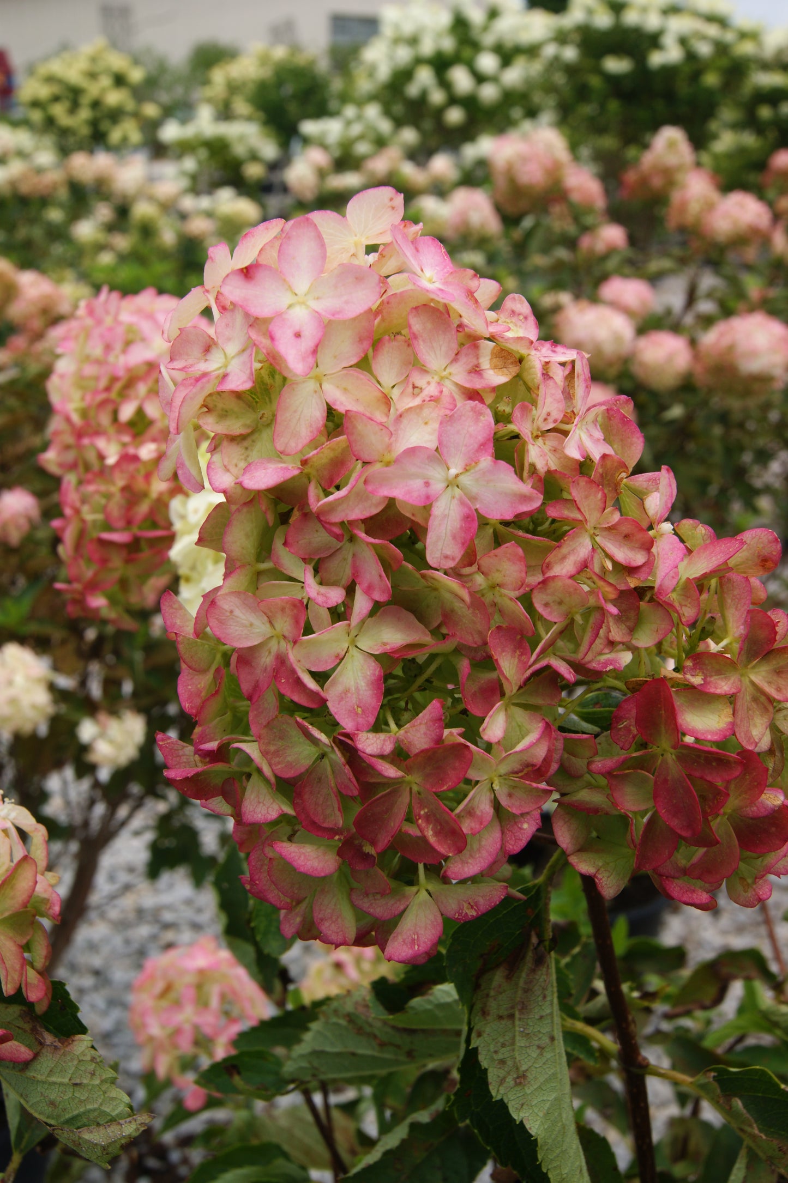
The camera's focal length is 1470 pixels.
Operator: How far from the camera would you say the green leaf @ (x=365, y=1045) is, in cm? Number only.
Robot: 62
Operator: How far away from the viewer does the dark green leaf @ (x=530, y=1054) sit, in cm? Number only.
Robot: 51
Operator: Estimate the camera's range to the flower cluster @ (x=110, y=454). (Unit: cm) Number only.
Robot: 74
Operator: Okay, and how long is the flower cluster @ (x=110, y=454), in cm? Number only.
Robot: 17
